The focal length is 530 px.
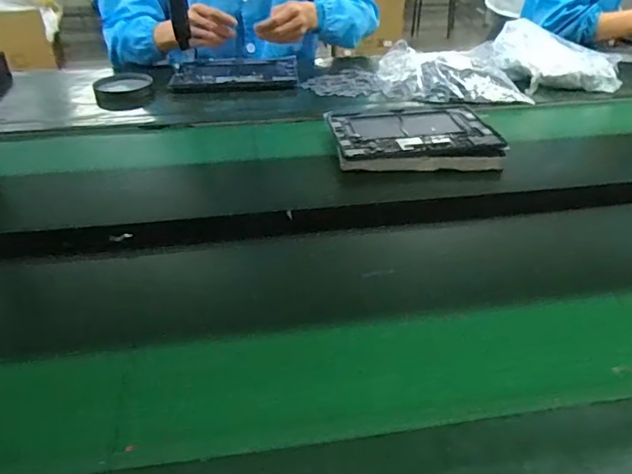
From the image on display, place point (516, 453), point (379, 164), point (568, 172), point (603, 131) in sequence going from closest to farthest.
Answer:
1. point (516, 453)
2. point (379, 164)
3. point (603, 131)
4. point (568, 172)

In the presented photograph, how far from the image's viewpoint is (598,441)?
1.338 ft

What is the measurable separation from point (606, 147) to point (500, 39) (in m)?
0.39

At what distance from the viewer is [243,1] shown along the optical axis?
113.5 cm

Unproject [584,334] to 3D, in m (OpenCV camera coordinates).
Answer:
(0.280, 0.102, 0.544)

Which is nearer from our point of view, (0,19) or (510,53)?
(510,53)

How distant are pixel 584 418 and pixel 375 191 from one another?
476 millimetres

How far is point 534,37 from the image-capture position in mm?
1033

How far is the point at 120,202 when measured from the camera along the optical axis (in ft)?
2.80

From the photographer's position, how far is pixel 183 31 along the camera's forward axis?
0.94m

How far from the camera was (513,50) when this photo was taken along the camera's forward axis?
1.04 m

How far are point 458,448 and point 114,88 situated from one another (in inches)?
34.16

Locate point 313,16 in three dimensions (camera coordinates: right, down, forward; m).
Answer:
(-0.006, -0.437, 1.042)

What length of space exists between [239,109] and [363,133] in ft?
1.04

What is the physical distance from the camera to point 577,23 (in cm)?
121.7

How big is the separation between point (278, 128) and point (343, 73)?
0.960 feet

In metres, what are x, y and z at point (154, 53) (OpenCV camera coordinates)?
(-0.329, -0.374, 1.079)

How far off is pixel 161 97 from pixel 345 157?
44.7 centimetres

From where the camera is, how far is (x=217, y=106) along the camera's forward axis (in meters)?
1.02

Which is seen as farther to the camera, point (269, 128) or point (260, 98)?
point (260, 98)

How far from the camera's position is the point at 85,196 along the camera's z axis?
0.83 metres

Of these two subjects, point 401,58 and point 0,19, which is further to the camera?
point 0,19

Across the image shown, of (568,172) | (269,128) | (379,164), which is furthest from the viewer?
(568,172)
